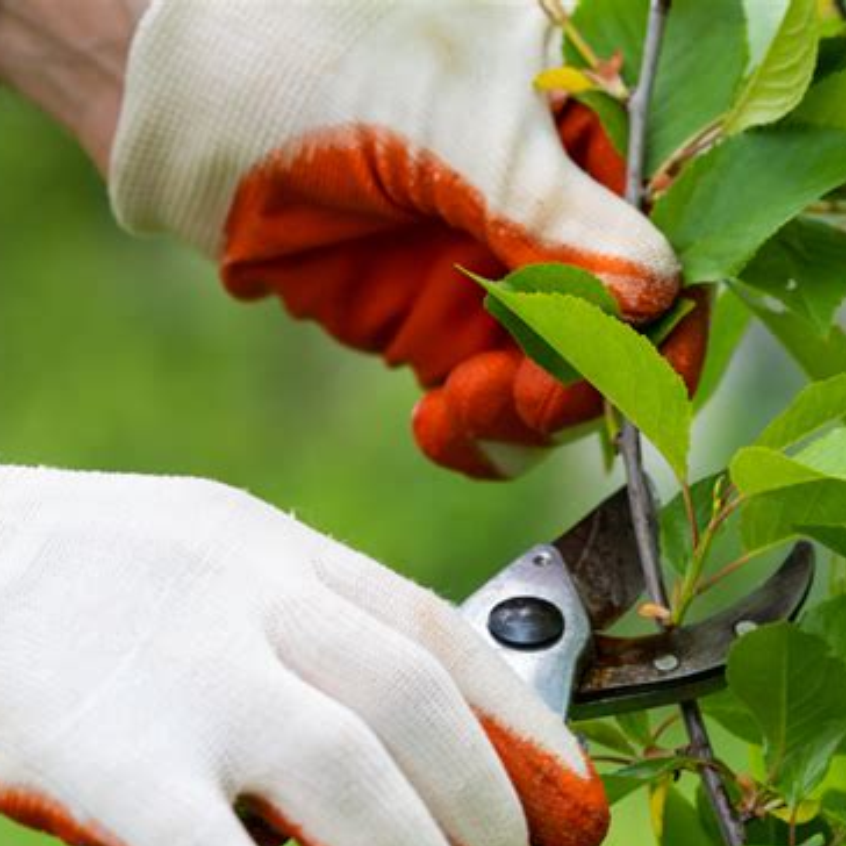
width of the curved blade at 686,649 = 1.4 centimetres.
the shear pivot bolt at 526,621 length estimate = 1.6 centimetres.
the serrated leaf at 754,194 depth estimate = 60.2 centimetres.
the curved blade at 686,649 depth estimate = 60.1 centimetres.
